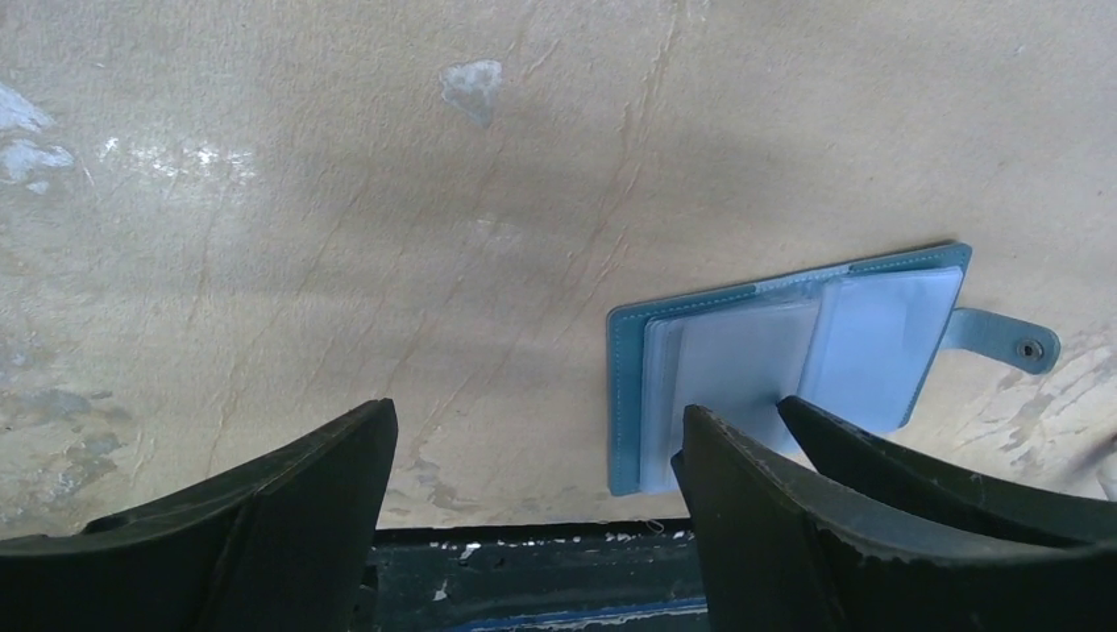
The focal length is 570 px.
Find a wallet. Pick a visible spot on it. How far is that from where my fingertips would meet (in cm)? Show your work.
Where the fingertips would meet: at (536, 414), depth: about 14.8 cm
Wallet: at (831, 335), depth: about 23.4 cm
Ahead = object depth - fingertip depth = 23.4 - 14.8 = 8.6 cm
Right of the fingertips: about 11.8 cm
Down from the fingertips: about -1.8 cm
Distance = sqrt(ahead^2 + right^2 + down^2) = sqrt(8.6^2 + 11.8^2 + (-1.8)^2) = 14.7 cm
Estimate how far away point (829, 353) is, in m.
0.24
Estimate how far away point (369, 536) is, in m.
0.13
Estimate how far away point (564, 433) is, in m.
0.23
